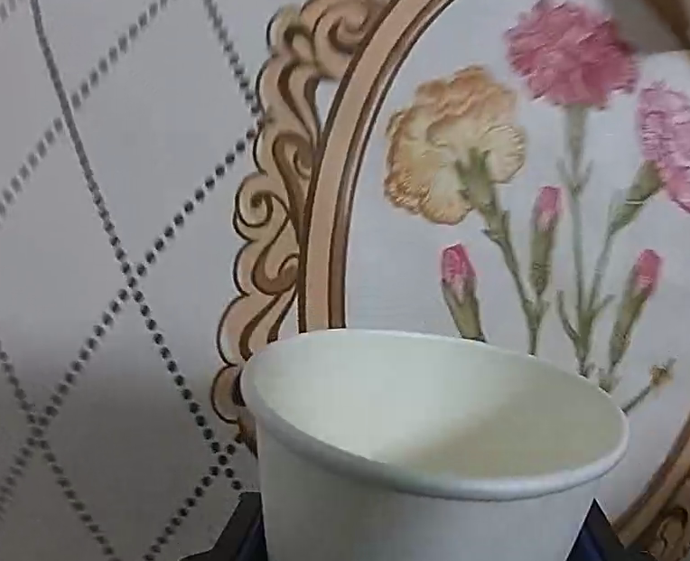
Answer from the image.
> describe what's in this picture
A white paper cup is held close to the camera in front of a white surface printed with dotted lines and carnations in an ornate frame.
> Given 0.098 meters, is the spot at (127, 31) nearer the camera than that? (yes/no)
no
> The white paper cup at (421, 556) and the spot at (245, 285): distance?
~0.112 meters
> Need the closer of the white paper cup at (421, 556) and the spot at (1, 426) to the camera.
the white paper cup at (421, 556)
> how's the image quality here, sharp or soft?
It's a bit soft and grainy, with fairly dim lighting.
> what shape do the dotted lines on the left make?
diamonds
